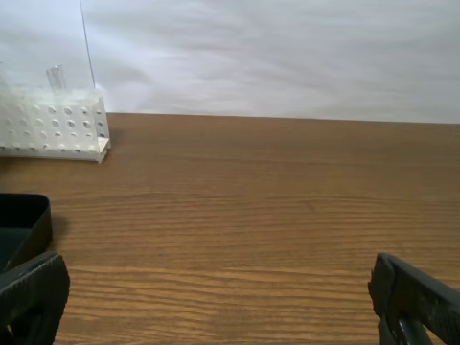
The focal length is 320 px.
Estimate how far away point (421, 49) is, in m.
0.55
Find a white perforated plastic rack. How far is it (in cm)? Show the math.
Location: (29, 124)
Edges: (34, 156), (35, 91)
Size in the image = sqrt((35 - 34)^2 + (156 - 91)^2) = 65 px
Actual size ≈ 9.3 cm
Distance from the camera = focal length * actual size / size in the image = 320 * 9.3 / 65 = 45.8 cm
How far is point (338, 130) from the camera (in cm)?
59.0
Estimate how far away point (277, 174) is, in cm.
45.4
